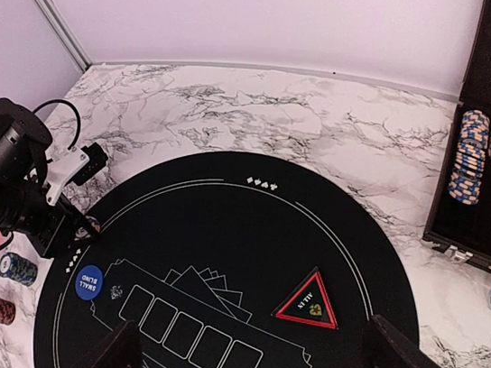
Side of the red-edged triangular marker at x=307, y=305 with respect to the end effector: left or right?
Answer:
right
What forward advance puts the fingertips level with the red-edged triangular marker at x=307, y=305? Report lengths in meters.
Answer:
0.148
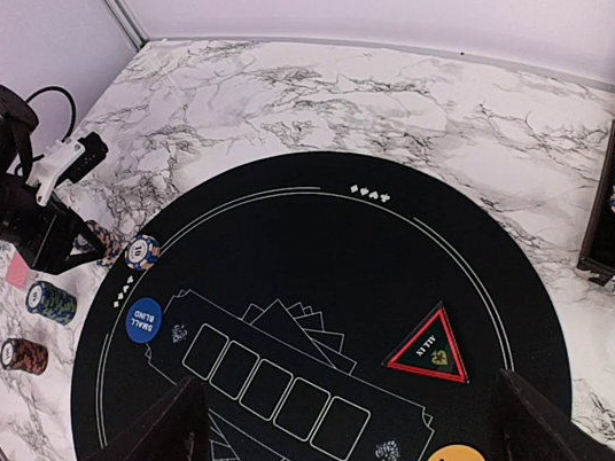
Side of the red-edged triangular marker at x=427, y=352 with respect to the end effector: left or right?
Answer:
right
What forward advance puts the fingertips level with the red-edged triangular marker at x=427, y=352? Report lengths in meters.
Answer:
0.145
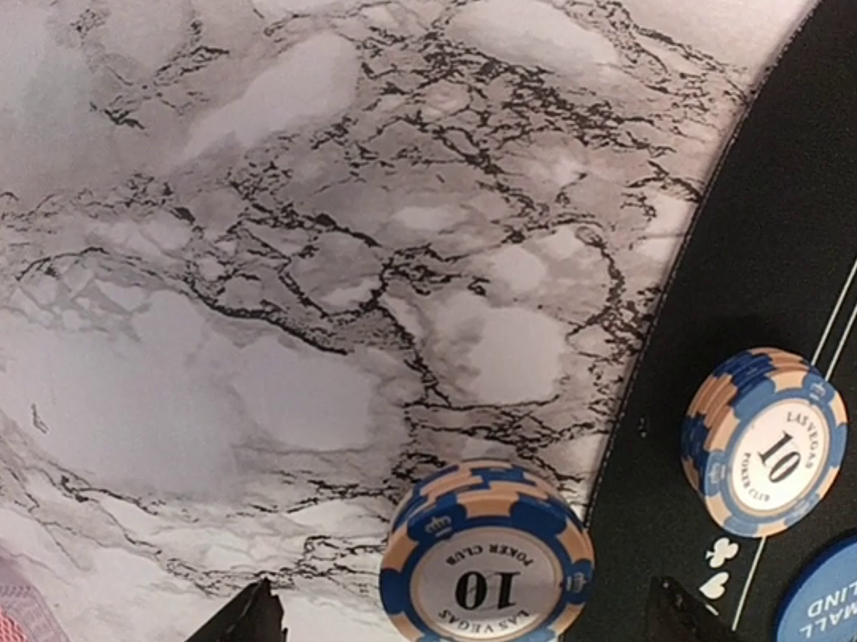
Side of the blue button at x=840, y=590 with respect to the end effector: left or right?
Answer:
right
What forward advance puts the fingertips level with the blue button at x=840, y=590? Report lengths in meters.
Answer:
0.017
